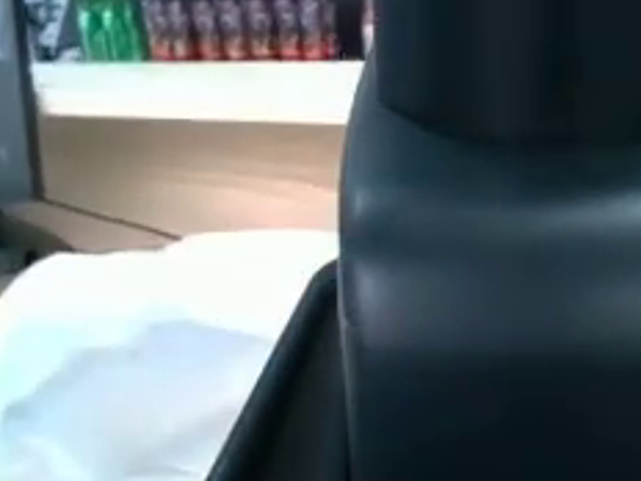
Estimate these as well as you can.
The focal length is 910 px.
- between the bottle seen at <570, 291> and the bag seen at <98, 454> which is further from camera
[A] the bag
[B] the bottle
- [A]
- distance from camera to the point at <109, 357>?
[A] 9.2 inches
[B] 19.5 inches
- [B]
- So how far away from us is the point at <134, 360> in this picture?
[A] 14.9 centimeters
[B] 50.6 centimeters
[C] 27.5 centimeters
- [B]
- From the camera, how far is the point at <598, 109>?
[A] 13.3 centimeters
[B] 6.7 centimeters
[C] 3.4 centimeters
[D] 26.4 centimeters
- [B]
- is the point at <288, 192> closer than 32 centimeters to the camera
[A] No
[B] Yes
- [A]
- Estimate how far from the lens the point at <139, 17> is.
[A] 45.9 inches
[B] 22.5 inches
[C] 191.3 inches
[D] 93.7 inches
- [D]
